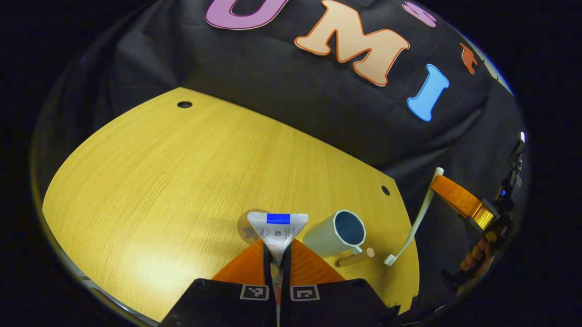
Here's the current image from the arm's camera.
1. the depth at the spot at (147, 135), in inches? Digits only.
11.6
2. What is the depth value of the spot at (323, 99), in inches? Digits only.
21.4
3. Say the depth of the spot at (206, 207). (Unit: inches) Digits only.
10.3
